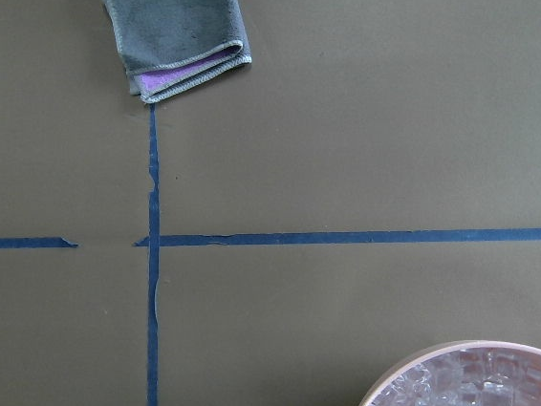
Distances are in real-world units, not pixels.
Query: How far is it from the spot at pixel column 414, row 135 over to the spot at pixel column 429, row 95?
Result: It's about 3.8 cm.
Query: How far is it from the spot at pixel column 487, row 29 over to the spot at pixel column 107, row 106?
Result: It's about 35.5 cm.
Query: How far is it from the spot at pixel column 232, row 360 over to the spot at pixel column 418, row 125?
Result: It's about 26.6 cm.
Query: Camera-to-spot at pixel column 487, row 29 range?
Result: 38.5 cm.
Query: What's the camera's distance to the spot at pixel column 58, row 331?
Result: 41.8 cm, roughly.
Query: depth from camera for the spot at pixel column 107, row 106
Result: Roughly 42.7 cm from the viewpoint.
Query: Along the viewing direction, how far away is the spot at pixel column 232, row 360?
Result: About 39.4 cm.
Query: Tell me the distance from the viewpoint to the spot at pixel column 429, row 95.
Result: Around 38.8 cm.
